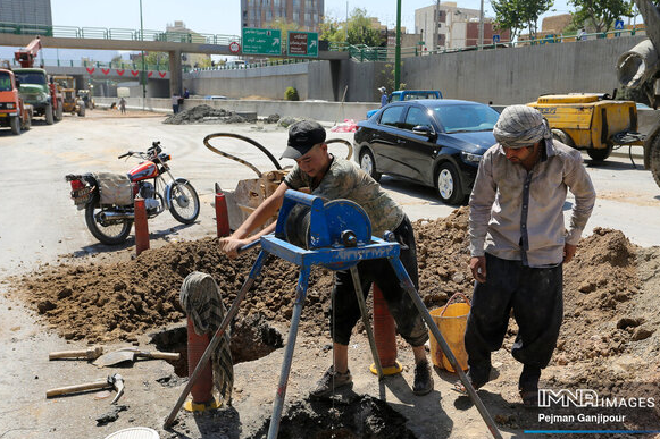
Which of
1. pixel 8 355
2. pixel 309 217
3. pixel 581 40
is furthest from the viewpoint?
pixel 581 40

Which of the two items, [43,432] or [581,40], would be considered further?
[581,40]

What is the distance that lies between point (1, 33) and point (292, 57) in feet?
68.7

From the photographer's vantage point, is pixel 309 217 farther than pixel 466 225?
No

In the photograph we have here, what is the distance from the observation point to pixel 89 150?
2034 cm

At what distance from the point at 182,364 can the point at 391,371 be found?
179cm

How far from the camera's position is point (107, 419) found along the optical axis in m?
3.82

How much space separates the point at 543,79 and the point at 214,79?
52881mm

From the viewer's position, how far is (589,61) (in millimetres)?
30149

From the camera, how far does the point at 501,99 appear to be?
35.9 m

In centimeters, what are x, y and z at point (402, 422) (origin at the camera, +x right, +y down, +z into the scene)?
(46, 129, 384)

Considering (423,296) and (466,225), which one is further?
(466,225)

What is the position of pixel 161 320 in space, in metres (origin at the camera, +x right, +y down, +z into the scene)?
(-1.52, 0.91, 5.58)

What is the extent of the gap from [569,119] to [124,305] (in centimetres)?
1214

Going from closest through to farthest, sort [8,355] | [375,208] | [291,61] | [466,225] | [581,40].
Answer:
1. [375,208]
2. [8,355]
3. [466,225]
4. [581,40]
5. [291,61]

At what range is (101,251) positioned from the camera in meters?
7.91

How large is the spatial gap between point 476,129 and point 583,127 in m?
4.96

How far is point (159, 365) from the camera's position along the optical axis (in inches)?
184

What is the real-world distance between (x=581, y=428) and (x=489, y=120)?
820 centimetres

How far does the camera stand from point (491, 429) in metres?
3.18

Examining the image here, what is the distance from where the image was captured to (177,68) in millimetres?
55899

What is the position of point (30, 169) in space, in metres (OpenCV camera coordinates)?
(-7.56, -1.26, 15.78)

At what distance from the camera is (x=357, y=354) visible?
15.9 feet
